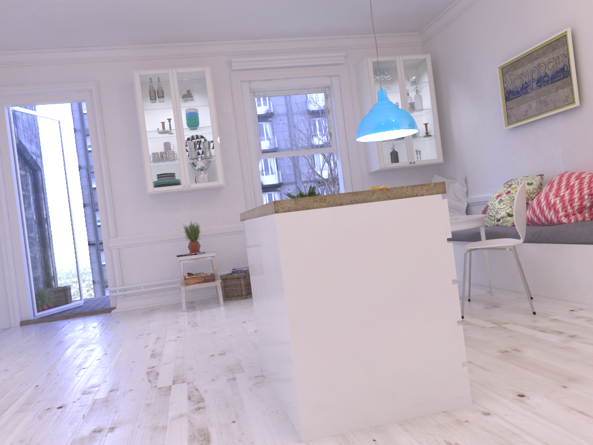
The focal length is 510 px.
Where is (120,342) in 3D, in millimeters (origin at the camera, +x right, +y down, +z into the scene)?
(-1355, 919, 3947)

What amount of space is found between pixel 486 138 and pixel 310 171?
14.9ft

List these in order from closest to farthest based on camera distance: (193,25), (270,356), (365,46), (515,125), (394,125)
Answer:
(270,356)
(394,125)
(515,125)
(193,25)
(365,46)

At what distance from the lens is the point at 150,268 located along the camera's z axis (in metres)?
5.80

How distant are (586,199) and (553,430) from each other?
267 centimetres

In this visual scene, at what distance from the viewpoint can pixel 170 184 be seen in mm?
5475

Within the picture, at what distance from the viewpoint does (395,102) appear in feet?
19.8

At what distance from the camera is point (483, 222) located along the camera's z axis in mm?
3906

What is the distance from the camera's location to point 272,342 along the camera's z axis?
7.33 feet

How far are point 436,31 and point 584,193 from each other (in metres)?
3.16

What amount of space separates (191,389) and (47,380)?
1.10 m

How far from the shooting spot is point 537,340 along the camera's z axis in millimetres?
2639

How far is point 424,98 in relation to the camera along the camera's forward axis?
20.1ft

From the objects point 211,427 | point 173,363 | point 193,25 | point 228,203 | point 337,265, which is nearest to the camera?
point 337,265

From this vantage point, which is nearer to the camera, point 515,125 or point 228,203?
point 515,125

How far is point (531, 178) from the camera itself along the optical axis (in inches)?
178

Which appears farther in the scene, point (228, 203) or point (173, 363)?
point (228, 203)

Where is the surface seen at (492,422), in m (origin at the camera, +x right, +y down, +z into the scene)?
(0.67, 0.68, 1.76)

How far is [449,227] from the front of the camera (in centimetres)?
191

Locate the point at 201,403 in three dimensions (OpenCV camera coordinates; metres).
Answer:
(-0.43, 0.81, 2.31)

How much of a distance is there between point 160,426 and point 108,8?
4080mm

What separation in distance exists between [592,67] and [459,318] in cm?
310

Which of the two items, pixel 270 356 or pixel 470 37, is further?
pixel 470 37
